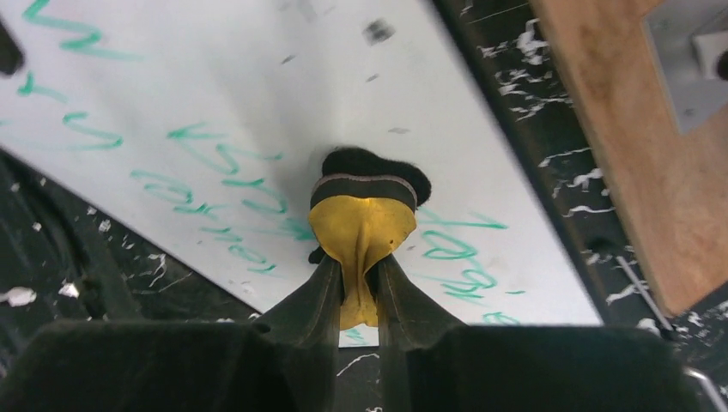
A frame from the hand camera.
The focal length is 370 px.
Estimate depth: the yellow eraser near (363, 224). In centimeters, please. Around 12.1 cm
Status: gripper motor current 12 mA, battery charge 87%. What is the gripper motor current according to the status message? The gripper motor current is 12 mA.
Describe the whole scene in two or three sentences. A dark gripper holds a yellow and black item over a white board covered in green scribbles. The board lies on a black surface with white marble-like veins. On the right is a piece of wood with a grey metal plate on it.
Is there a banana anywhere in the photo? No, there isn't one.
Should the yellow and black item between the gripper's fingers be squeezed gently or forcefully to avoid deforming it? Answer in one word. Gently
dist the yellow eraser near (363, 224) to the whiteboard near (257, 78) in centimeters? Around 5.8 cm
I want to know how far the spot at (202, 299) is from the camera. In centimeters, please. Around 26.8 cm
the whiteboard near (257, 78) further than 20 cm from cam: Nope
